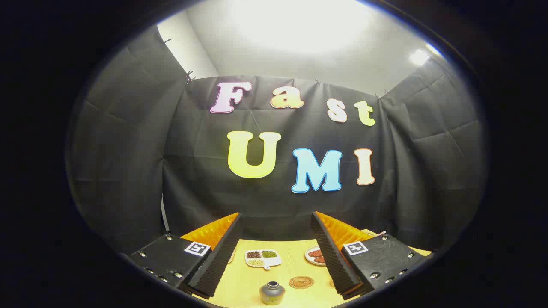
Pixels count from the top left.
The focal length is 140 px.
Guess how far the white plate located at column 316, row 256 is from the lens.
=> ~42.4cm
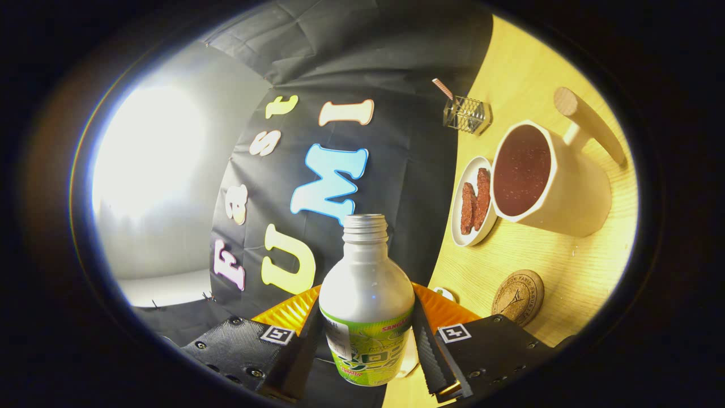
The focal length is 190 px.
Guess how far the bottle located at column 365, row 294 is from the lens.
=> ~9.2cm
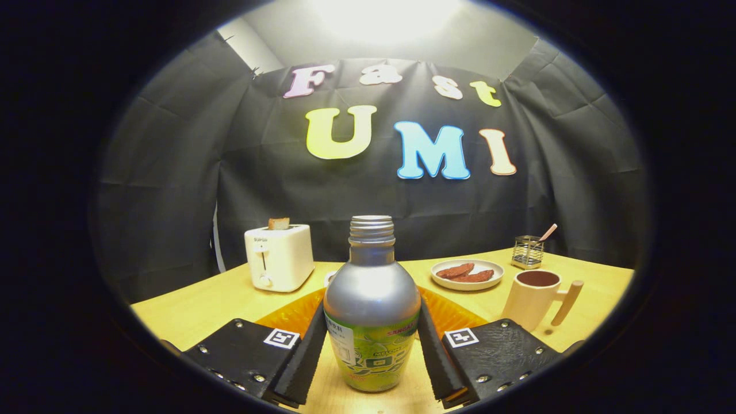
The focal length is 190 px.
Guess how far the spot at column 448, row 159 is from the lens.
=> ~70.1cm
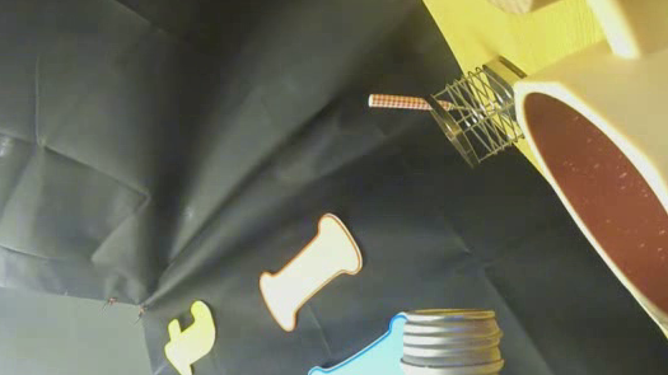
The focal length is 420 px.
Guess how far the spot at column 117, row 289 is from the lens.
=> ~127.7cm
